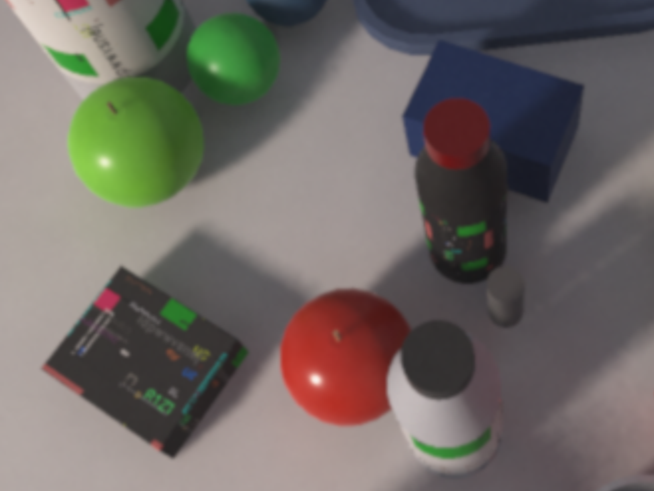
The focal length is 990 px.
Operator: Measure the straight-line distance from the block at (513, 110) to the spot at (84, 84).
Robot: 0.263 metres
Operator: Estimate depth: the spot at (380, 28).
Robot: 0.624 metres
Operator: What's the camera's distance to the block at (513, 110)?
Robot: 0.545 metres
Operator: Any idea how far the spot at (20, 4) is from the spot at (62, 116)?
Robot: 0.119 metres
